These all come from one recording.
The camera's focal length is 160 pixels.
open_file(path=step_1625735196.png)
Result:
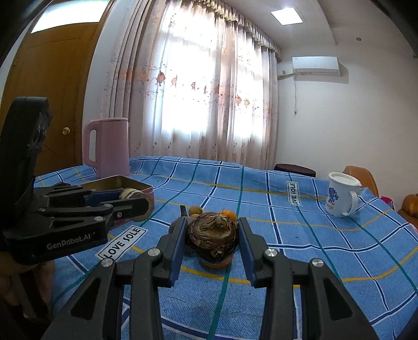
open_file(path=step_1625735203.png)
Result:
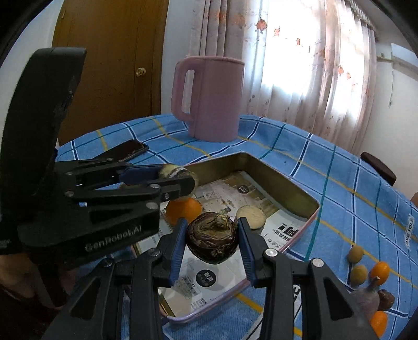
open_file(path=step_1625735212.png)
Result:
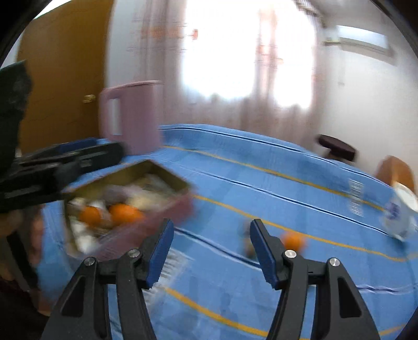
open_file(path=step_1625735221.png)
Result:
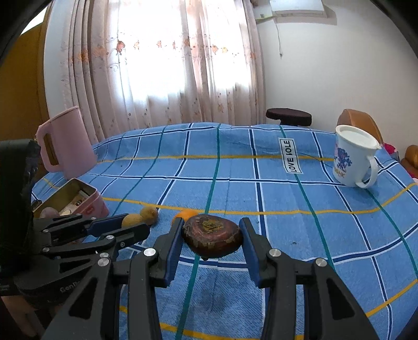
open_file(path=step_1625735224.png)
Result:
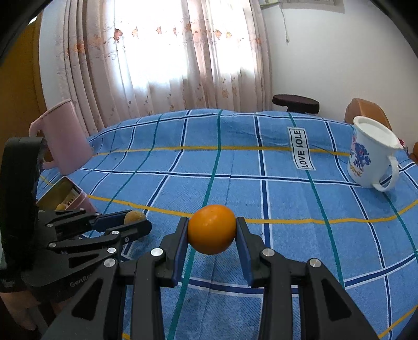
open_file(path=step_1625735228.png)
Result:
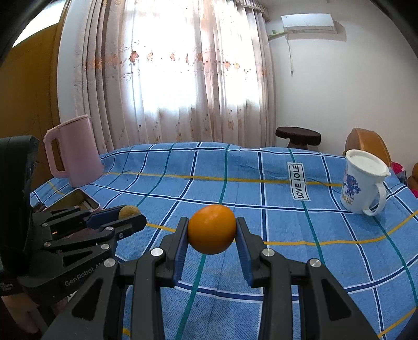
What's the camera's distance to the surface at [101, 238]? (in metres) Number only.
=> 0.10
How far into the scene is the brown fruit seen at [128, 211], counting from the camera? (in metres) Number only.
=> 0.15
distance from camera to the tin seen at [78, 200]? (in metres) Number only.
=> 0.28
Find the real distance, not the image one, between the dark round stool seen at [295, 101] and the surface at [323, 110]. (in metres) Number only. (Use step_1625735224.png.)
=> 0.59
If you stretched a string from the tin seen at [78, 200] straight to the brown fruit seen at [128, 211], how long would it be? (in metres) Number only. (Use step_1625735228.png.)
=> 0.25
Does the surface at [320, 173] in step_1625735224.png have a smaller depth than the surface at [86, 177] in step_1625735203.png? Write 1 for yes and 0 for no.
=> 0
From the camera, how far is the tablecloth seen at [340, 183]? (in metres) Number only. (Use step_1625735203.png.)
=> 0.28
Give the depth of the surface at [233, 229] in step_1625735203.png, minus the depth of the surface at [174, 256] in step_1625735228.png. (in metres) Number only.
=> 0.03
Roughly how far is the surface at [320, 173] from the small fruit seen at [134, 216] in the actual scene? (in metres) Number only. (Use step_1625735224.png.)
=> 0.28
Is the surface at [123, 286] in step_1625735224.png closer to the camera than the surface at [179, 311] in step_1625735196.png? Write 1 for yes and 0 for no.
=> 1
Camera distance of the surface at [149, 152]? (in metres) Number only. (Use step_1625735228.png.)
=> 0.43
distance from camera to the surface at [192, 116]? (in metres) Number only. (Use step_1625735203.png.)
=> 0.37
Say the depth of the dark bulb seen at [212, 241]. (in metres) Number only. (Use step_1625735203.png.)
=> 0.10
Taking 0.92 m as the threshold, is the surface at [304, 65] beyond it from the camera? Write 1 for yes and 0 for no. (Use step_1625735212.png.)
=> 1
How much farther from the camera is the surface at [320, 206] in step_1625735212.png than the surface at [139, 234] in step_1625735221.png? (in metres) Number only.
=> 0.12
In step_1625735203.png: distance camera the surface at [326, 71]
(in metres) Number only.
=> 0.86
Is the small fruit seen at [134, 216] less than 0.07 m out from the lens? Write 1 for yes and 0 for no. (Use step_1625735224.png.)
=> 0
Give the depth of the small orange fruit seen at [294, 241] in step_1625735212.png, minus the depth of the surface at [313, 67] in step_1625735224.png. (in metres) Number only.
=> -1.23
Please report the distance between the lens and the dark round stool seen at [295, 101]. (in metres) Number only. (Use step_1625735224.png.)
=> 1.50
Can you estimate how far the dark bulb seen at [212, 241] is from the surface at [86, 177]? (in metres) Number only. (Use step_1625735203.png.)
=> 0.11
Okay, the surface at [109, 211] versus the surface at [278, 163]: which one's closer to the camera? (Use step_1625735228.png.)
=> surface at [109, 211]
